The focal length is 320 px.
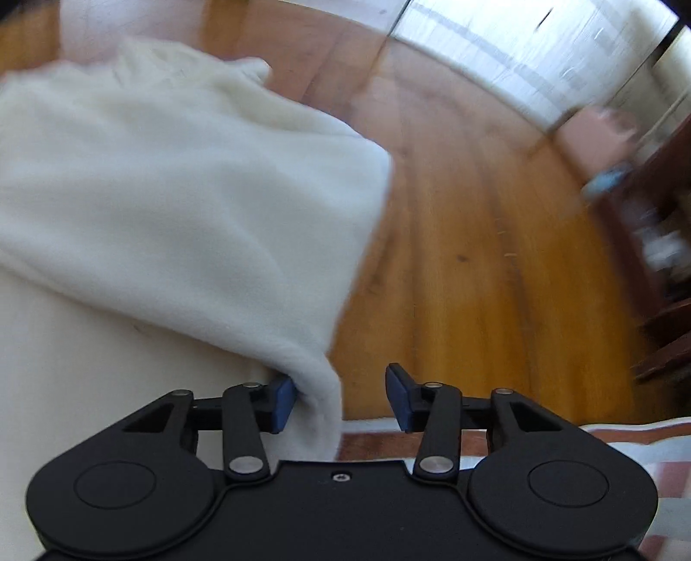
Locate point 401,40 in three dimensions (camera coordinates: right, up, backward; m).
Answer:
(0.184, 0.751, -0.698)

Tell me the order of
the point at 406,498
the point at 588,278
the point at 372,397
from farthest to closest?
the point at 588,278 > the point at 372,397 > the point at 406,498

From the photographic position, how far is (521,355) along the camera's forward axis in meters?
0.280

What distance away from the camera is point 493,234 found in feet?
1.197

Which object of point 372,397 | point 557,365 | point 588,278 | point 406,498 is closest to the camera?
point 406,498

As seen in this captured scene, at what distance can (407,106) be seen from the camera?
0.482 m

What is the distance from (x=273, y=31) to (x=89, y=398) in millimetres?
770

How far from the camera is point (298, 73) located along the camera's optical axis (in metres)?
0.428

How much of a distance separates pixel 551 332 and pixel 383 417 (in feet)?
0.825

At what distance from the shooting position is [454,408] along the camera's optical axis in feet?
0.264

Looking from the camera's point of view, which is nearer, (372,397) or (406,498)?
(406,498)

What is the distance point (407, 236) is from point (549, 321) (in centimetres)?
20.8

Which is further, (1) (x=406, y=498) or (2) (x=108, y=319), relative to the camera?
(2) (x=108, y=319)

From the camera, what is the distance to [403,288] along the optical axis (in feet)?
0.886

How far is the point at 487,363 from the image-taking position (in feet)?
0.852

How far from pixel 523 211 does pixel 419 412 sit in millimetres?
465

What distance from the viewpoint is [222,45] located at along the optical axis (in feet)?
1.388

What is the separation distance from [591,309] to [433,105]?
0.470 metres

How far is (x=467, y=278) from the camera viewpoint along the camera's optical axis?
30.5 cm

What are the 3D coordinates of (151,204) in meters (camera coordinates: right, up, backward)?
(-0.091, 0.045, -0.132)

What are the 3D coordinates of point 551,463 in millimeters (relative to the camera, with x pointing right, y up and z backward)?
(44, -34, -49)

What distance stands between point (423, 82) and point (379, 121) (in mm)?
338
